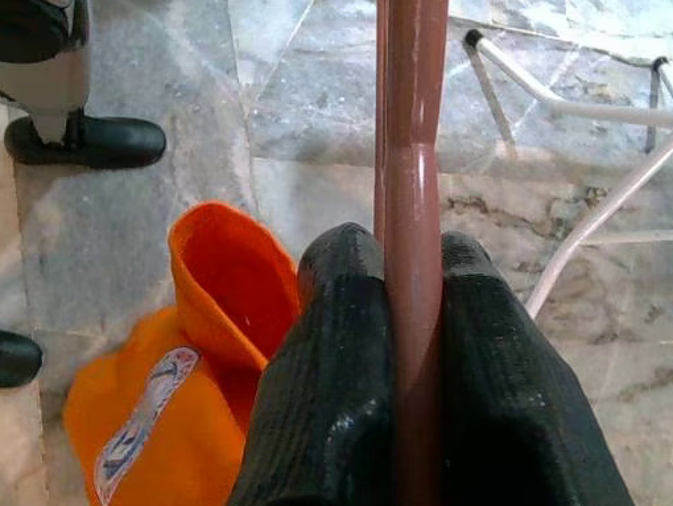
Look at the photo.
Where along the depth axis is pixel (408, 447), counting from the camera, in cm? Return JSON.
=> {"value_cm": 6.4}
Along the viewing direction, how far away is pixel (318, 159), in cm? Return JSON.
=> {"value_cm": 82.8}
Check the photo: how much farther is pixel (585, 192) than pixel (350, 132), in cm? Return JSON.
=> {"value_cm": 15.1}
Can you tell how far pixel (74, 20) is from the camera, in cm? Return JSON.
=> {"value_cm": 41.0}
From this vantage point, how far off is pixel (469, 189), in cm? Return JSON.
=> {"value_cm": 92.1}
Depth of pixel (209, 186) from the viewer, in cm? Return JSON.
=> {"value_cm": 76.5}
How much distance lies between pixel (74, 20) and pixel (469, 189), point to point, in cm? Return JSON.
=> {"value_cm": 67.1}
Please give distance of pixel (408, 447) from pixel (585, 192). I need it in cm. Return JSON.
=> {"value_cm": 106.0}
